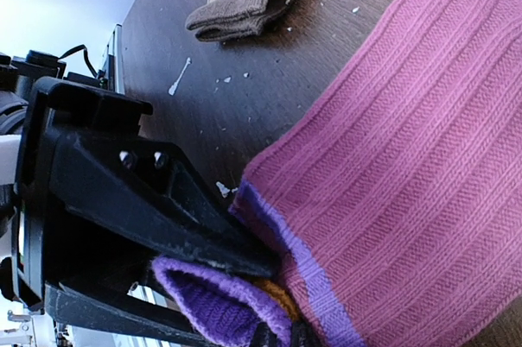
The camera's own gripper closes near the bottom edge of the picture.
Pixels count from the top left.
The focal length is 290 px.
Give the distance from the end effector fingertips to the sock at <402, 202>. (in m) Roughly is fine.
0.06 m

